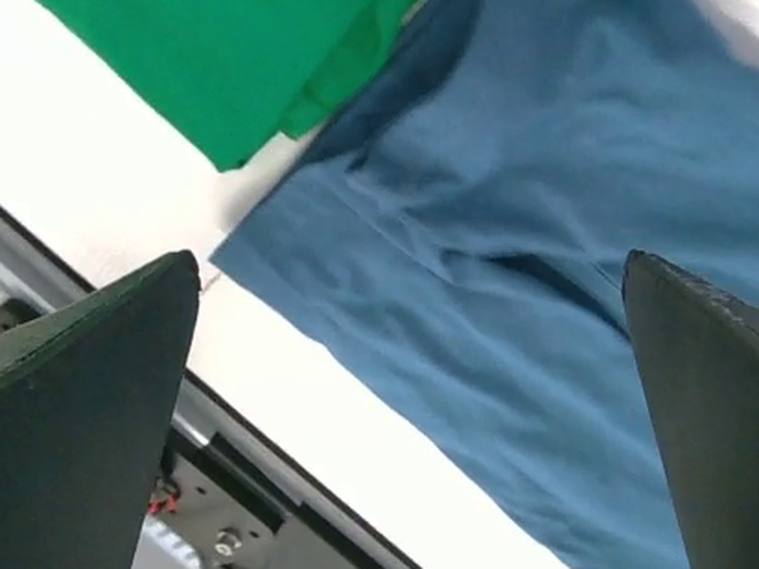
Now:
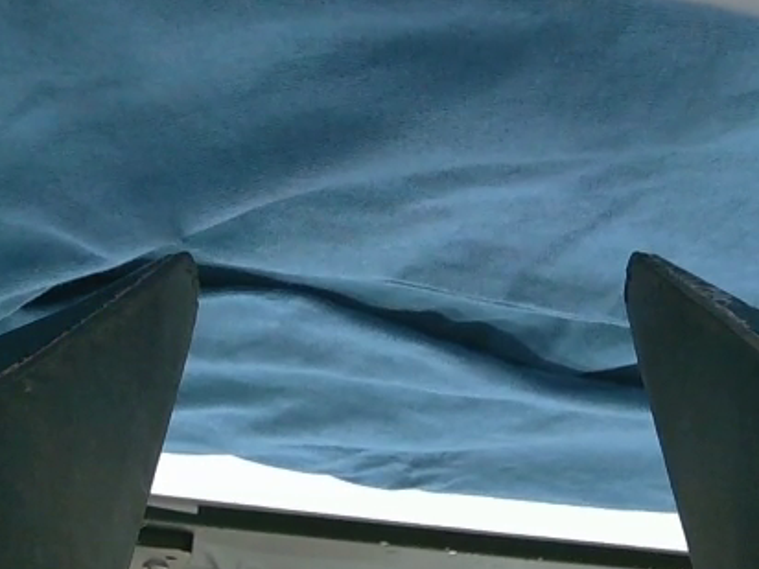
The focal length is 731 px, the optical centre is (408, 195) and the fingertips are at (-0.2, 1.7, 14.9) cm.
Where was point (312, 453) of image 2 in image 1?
[511, 479]
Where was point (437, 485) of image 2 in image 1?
[574, 559]
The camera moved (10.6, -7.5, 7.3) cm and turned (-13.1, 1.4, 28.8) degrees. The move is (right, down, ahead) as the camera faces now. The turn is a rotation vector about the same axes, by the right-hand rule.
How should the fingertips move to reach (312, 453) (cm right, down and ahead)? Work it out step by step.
Same point in image 1: (511, 479)
Lens distortion: small
Without the rotation = (511, 479) rotated by (13.1, -1.4, -28.8) degrees = (566, 231)
Parallax in x = 566 - 312 = 254 px
Pixels from centre = 566 - 408 = 158 px
Depth = (focal length * move right - pixels from centre * move ahead) / parallax = (731 * 10.6 - 158 * 7.3) / 254 = (7748.6 - 1153.4) / 254 = 6595.2 / 254 = 26.0 cm
Right of the camera = (x - centre x) * depth / focal length = (312 - 408) * 26.0 / 731 = -3.4 cm
Down from the camera = (y - centre y) * depth / focal length = (453 - 195) * 26.0 / 731 = 9.2 cm
Offset = (right, down, depth) - fingertips = (-3.4, 9.2, 26.0) - (-0.2, 1.7, 14.9) = (-3.2, 7.5, 11.1) cm
If I closed now, would that point be between the fingertips? no
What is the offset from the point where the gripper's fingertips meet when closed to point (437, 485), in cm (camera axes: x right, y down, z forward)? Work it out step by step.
Same point in image 1: (574, 559)
Lens distortion: small
Without the rotation = (574, 559) rotated by (13.1, -1.4, -28.8) degrees = (650, 265)
Parallax in y = 265 - 485 = -220 px
Pixels from centre = 265 - 195 = 70 px
Depth = (focal length * move down - pixels from centre * move ahead) / parallax = (731 * (-7.5) - 70 * 7.3) / (-220) = (-5482.5 - 511) / (-220) = -5993.5 / (-220) = 27.2 cm
Right of the camera = (x - centre x) * depth / focal length = (437 - 408) * 27.2 / 731 = 1.1 cm
Down from the camera = (y - centre y) * depth / focal length = (485 - 195) * 27.2 / 731 = 10.8 cm
Offset = (right, down, depth) - fingertips = (1.1, 10.8, 27.2) - (-0.2, 1.7, 14.9) = (1.3, 9.1, 12.3) cm
If I closed now, would that point be between the fingertips? no
